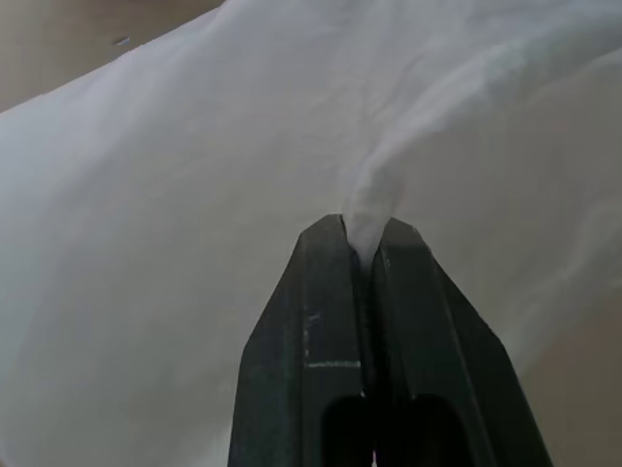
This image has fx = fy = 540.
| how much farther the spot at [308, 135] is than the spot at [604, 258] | 22 millimeters |
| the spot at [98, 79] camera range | 135 millimeters |
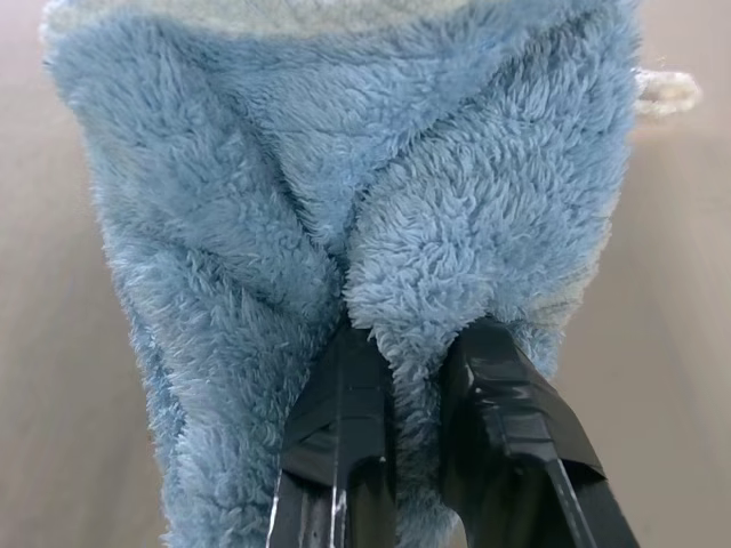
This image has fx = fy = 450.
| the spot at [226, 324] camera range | 75 millimeters |
